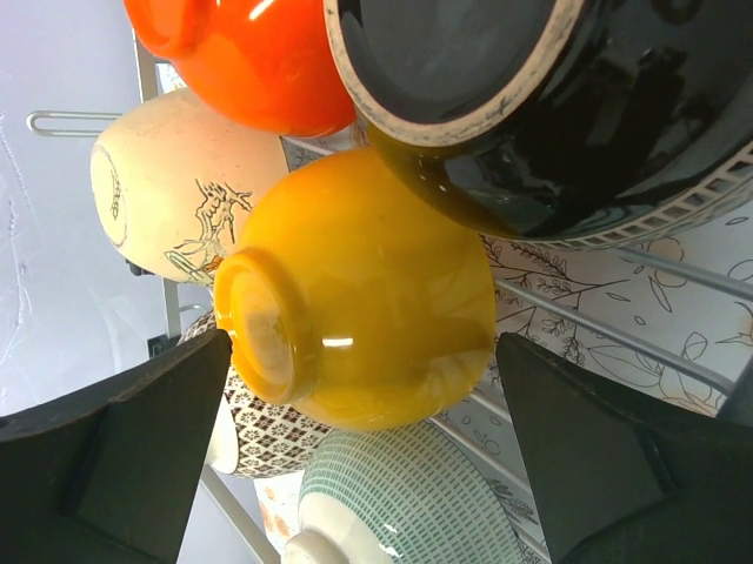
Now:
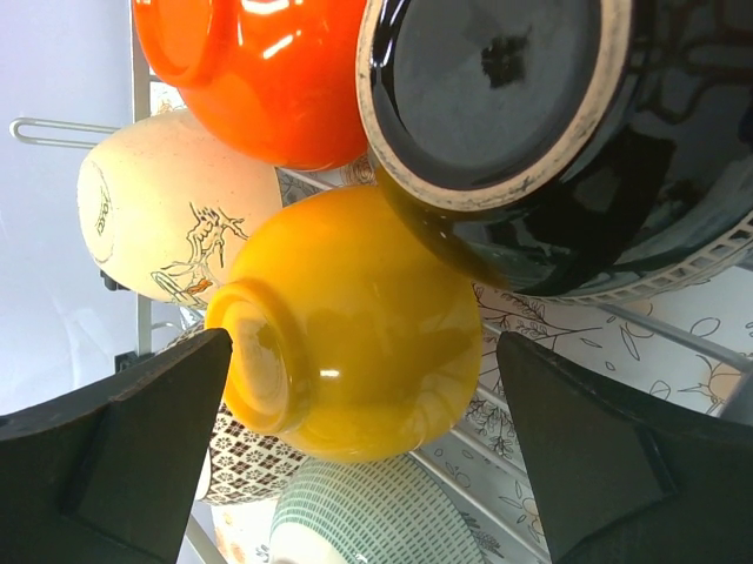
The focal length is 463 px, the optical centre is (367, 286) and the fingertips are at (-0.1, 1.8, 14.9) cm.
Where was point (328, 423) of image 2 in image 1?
[339, 391]
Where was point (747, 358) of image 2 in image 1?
out of view
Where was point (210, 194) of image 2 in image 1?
[215, 169]
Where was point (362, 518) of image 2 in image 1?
[384, 486]
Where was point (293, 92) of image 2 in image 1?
[283, 52]
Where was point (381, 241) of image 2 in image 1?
[382, 200]
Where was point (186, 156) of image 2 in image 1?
[189, 133]
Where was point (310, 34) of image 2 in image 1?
out of view
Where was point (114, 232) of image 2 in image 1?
[126, 214]
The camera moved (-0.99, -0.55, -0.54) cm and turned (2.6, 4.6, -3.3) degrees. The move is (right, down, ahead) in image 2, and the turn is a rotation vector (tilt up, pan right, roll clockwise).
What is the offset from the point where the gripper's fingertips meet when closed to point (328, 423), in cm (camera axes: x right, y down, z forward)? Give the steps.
Match in image 1: (339, 391)
Lens distortion: small
Without the rotation = (339, 391) rotated by (-2.6, -4.6, 3.3) degrees = (294, 411)
Parallax in x = 294 - 328 = -34 px
Pixels from centre = 294 - 367 = -73 px
Depth = (focal length * move right - pixels from centre * move ahead) / parallax = (463 * (-0.99) - (-73) * (-0.54)) / (-34) = (-458.37 - 39.42) / (-34) = -497.79 / (-34) = 14.6 cm
Right of the camera = (x - centre x) * depth / focal length = (328 - 367) * 14.6 / 463 = -1.2 cm
Down from the camera = (y - centre y) * depth / focal length = (423 - 286) * 14.6 / 463 = 4.3 cm
From the fingertips = (right, down, depth) - fingertips = (-1.2, 4.3, 14.6) - (-0.1, 1.8, 14.9) = (-1.1, 2.5, -0.3) cm
Between the fingers? maybe
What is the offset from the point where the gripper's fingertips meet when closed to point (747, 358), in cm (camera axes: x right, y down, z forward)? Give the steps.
Match in image 1: out of view, so can't triangulate
Depth ~ 14.5 cm
Right of the camera ~ 12.1 cm
Down from the camera ~ 2.3 cm
From the fingertips = (right, down, depth) - fingertips = (12.1, 2.3, 14.5) - (-0.1, 1.8, 14.9) = (12.2, 0.5, -0.4) cm
Between the fingers? no
